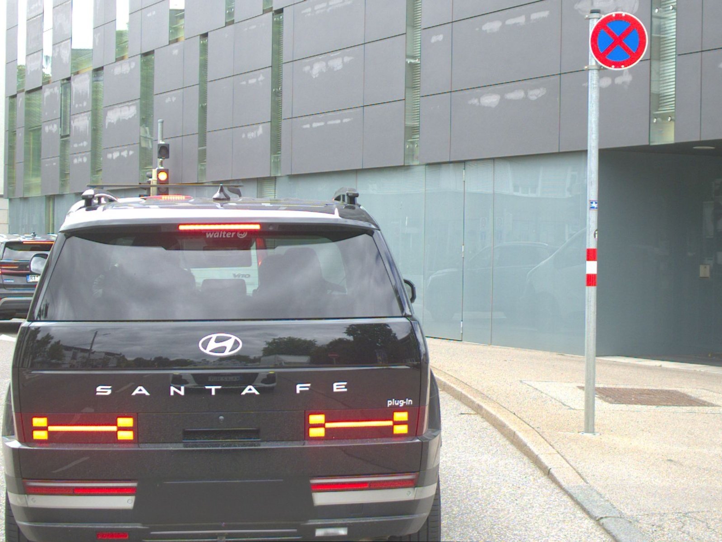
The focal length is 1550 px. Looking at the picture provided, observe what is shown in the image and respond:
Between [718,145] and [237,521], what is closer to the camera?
[237,521]

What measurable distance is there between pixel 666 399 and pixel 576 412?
173cm

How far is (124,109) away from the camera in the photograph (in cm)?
3960

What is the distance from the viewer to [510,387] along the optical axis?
14.9 metres

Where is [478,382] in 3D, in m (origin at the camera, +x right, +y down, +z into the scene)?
(1.17, 1.10, 15.41)

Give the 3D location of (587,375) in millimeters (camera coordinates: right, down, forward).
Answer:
(2516, 1148, 17242)

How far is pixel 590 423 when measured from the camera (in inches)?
478

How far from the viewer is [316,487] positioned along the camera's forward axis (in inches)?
234

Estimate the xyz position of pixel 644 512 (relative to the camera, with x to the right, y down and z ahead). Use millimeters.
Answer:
(1561, 1319, 8544)

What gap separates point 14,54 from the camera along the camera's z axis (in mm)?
55417

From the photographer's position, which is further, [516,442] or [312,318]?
[516,442]

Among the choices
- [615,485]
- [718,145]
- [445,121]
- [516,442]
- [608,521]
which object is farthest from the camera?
[445,121]

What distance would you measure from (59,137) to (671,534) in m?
39.1

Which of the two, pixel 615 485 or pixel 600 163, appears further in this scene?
pixel 600 163

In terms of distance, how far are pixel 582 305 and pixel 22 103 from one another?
31341 mm

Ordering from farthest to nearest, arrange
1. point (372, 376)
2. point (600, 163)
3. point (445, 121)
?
1. point (445, 121)
2. point (600, 163)
3. point (372, 376)

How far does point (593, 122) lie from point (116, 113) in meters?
22.1

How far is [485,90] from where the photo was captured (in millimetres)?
23353

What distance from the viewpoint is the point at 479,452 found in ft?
36.5

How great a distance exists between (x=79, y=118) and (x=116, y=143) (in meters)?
4.36

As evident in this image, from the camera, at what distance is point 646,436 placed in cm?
1145

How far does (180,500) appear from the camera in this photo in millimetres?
5963

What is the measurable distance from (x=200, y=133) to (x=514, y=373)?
62.0 ft
